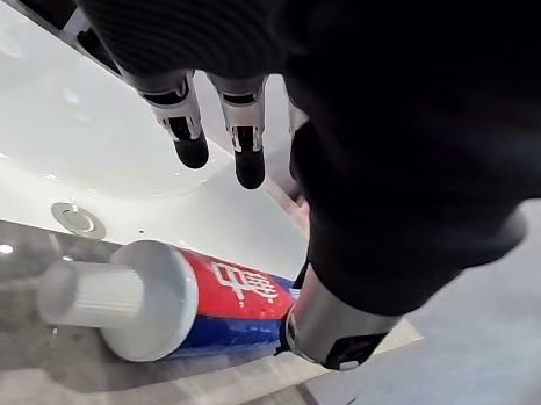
Can you tell how much farther the camera is from the spot at pixel [86, 298] than from the spot at pixel [478, 211]? Answer: 2.8 cm.
So how far is the spot at pixel [130, 354] from the spot at pixel [80, 346]? Answer: 1.3 cm.
What distance separates the spot at pixel [154, 0] from the camera? Answer: 6.5 cm.
depth of the spot at pixel [193, 160] Answer: 16.4 cm.
